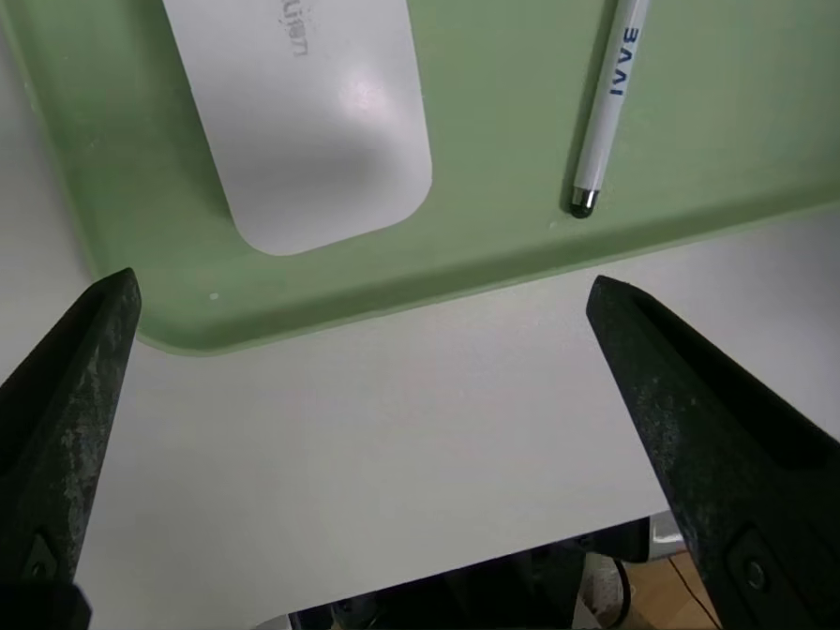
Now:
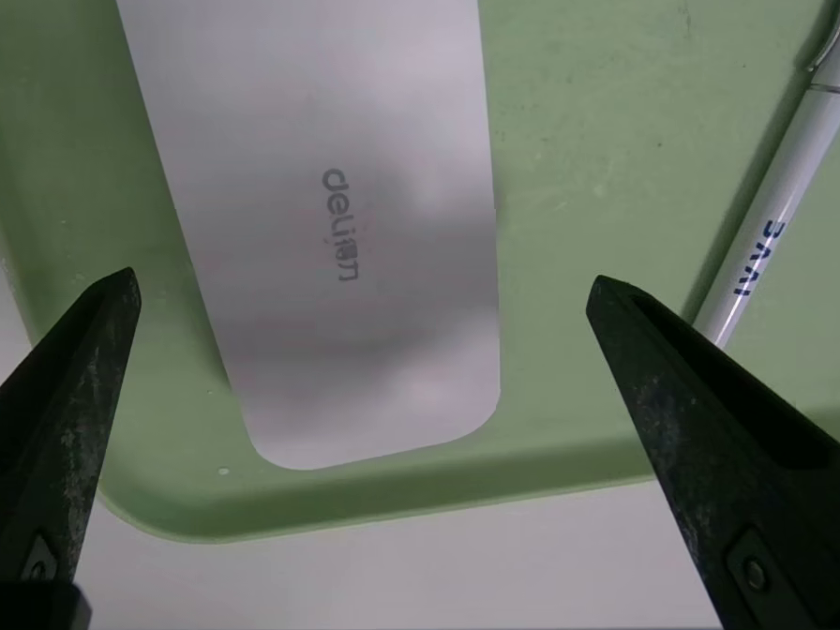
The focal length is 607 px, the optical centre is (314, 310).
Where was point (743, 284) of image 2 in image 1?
[617, 85]
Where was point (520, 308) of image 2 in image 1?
[446, 123]
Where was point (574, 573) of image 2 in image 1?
[529, 389]
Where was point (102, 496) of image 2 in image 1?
hidden
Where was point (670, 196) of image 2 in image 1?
[551, 17]
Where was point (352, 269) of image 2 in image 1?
[302, 46]
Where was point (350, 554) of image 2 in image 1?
[332, 380]
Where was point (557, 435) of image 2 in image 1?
[493, 243]
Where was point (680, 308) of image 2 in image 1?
[575, 118]
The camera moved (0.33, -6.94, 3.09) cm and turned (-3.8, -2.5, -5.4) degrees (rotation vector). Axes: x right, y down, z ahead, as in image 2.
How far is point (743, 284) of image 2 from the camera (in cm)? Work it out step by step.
Same point in image 1: (617, 85)
Lens distortion: small
Without the rotation = (617, 85) rotated by (3.8, 2.5, 5.4) degrees = (682, 65)
Disparity in y = 65 − 284 = -219 px
Pixels from centre = 65 − 310 = -245 px
Depth = (focal length × move down − pixels from centre × move ahead) / disparity = (607 × (-6.94) − (-245) × 3.09) / (-219) = (-4212.58 − (-757.05)) / (-219) = -3455.53 / (-219) = 15.8 cm
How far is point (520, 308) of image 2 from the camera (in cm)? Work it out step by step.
Same point in image 1: (446, 123)
Lens distortion: small
Without the rotation = (446, 123) rotated by (3.8, 2.5, 5.4) degrees = (497, 91)
Disparity in y = 91 − 308 = -217 px
Pixels from centre = 91 − 310 = -219 px
Depth = (focal length × move down − pixels from centre × move ahead) / disparity = (607 × (-6.94) − (-219) × 3.09) / (-217) = (-4212.58 − (-676.71)) / (-217) = -3535.87 / (-217) = 16.3 cm
